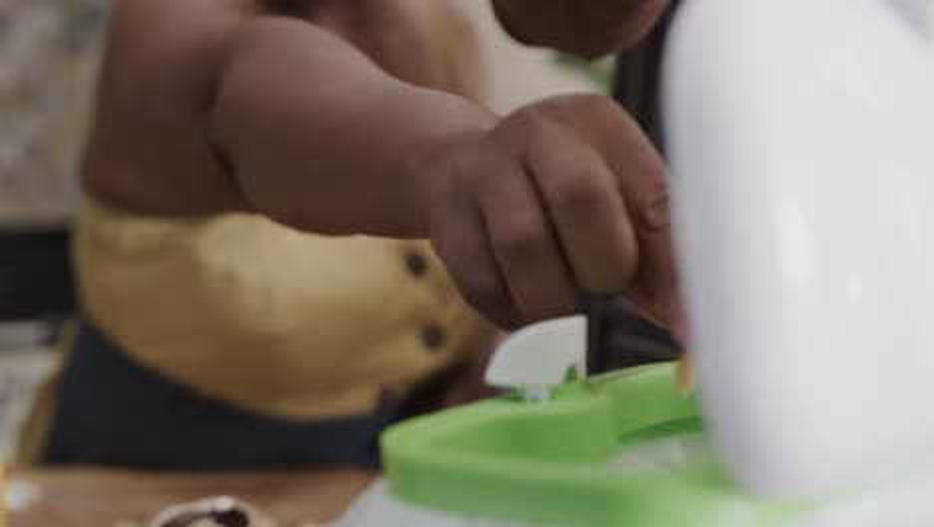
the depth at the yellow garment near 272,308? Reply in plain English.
4.8 feet.

